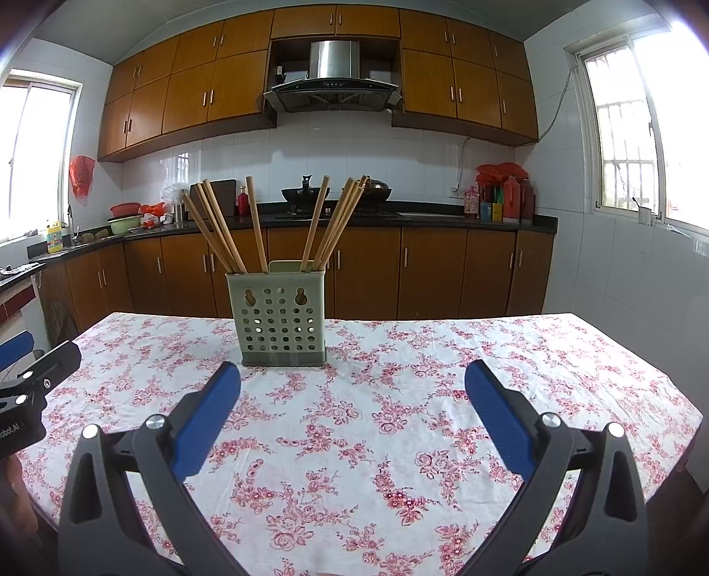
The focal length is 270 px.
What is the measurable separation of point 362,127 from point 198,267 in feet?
4.956

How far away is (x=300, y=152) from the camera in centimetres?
181.8

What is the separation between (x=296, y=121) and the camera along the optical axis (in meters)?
1.742

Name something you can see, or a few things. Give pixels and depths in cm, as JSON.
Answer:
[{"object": "pale green perforated utensil holder", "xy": [279, 317], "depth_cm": 35.1}]

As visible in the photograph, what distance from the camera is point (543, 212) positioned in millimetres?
1620

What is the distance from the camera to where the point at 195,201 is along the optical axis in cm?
179.6

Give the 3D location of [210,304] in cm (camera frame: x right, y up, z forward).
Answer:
(-89.9, -9.7, 154.2)

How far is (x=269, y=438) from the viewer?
0.794 ft

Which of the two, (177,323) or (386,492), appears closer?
(386,492)

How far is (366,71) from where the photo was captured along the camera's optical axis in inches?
64.18

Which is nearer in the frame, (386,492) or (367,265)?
(386,492)

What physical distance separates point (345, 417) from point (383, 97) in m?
1.855

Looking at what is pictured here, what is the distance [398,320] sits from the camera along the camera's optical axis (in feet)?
5.395

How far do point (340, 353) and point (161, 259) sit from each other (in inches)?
63.33

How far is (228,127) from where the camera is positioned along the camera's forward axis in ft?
5.114

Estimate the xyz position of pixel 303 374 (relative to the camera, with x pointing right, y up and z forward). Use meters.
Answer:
(-0.070, -0.117, 0.360)

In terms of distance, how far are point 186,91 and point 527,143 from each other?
2630 mm

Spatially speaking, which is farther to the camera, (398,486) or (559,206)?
(559,206)
